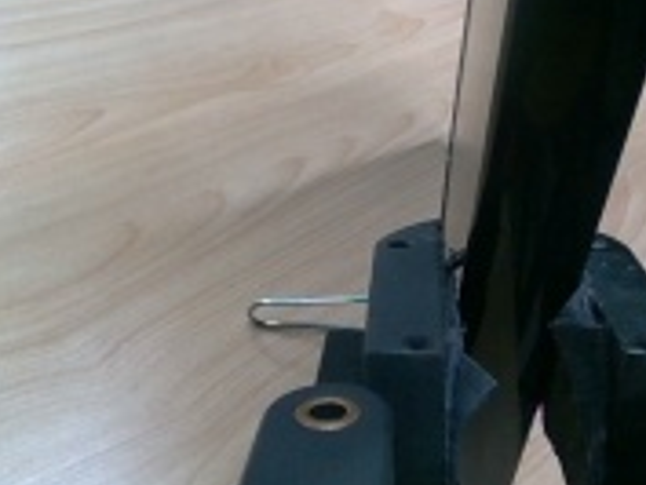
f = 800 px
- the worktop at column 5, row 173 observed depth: 32.5 cm.
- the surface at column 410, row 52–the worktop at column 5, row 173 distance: 24.6 cm.
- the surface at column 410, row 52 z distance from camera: 47.5 cm.
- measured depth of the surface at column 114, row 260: 31.3 cm.
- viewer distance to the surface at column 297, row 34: 44.8 cm.
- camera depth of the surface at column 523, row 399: 9.2 cm.
